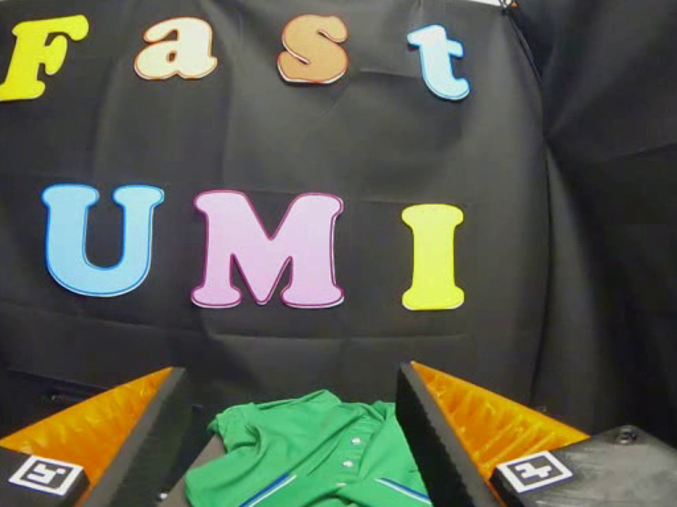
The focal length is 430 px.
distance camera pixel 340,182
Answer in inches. It's about 40.6in away.
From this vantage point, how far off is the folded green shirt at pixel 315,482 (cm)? Around 33.5cm.
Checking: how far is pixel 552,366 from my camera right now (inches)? Looks like 37.8in.
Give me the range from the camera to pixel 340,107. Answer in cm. Approximately 105.2cm.
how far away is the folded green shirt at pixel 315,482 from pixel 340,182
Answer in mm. About 818mm, straight-line.
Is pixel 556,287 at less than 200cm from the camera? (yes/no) Yes.
